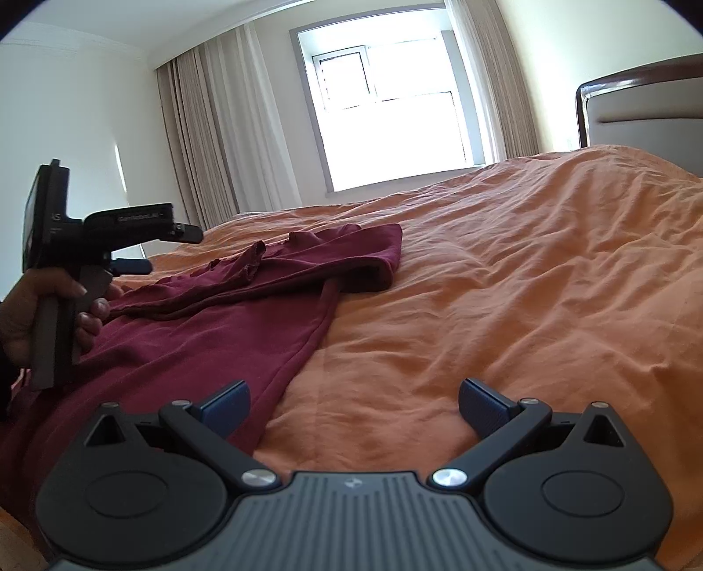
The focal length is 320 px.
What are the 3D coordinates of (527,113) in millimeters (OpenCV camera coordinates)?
(1445, -1592, 2092)

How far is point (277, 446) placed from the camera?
13.3 centimetres

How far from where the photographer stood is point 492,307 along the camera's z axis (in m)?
0.204

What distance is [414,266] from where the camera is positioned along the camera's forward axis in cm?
32.3

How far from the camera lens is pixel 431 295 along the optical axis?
0.251 m

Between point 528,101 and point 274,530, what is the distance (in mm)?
3033

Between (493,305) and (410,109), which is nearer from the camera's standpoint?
(493,305)

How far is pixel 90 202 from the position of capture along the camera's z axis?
5.093 feet

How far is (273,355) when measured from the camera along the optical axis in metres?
0.212

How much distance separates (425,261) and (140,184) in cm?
268.6

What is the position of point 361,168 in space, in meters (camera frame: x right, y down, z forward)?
(0.073, -1.400, 3.151)

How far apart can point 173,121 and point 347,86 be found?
1842 millimetres

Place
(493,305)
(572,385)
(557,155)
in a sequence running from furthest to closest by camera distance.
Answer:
1. (557,155)
2. (493,305)
3. (572,385)

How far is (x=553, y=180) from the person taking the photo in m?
0.461

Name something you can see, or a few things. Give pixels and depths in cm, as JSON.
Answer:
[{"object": "garment", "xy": [229, 316], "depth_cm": 29.2}]

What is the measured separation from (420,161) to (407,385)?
340.6 cm

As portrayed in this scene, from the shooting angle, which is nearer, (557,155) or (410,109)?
(557,155)

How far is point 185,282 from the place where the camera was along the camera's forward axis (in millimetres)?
442
